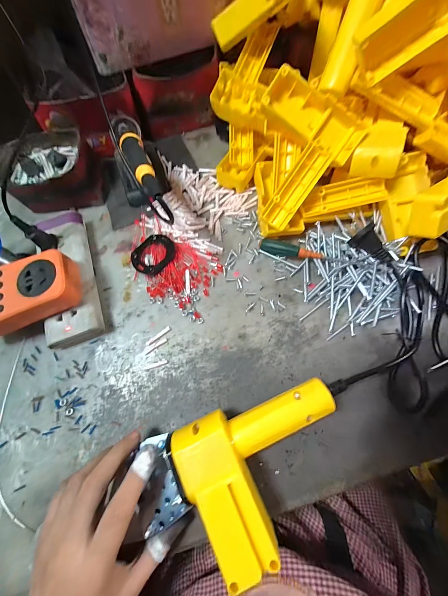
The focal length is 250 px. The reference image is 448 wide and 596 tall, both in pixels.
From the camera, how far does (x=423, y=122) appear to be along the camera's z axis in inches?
10.71

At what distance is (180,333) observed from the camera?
297 mm

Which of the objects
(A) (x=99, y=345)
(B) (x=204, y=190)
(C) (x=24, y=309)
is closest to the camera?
(C) (x=24, y=309)

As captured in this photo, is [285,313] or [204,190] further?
[204,190]

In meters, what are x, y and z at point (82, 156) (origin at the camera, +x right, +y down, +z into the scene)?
(-0.183, -0.183, 0.323)

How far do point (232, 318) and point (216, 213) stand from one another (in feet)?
0.506

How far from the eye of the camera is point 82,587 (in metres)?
0.167

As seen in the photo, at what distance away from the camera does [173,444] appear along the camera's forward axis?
0.214m

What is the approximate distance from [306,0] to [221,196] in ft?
0.794

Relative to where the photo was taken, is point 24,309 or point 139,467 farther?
point 24,309

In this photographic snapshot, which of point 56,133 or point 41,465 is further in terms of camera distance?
point 56,133

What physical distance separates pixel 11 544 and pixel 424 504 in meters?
1.072

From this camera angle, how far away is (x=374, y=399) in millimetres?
263

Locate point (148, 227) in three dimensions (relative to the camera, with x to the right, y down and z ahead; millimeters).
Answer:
(-104, -98, 346)

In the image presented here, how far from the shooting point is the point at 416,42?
0.237 meters

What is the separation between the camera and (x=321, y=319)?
0.294 meters

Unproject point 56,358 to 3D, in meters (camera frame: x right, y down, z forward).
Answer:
(-0.194, 0.070, 0.290)

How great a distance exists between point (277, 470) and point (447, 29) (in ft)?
1.425

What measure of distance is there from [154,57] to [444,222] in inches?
15.91

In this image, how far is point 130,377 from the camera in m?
0.282

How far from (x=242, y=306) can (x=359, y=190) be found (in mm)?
204

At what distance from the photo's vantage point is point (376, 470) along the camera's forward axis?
0.244 meters

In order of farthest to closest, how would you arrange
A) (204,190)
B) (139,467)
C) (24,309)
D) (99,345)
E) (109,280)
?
(204,190)
(109,280)
(99,345)
(24,309)
(139,467)
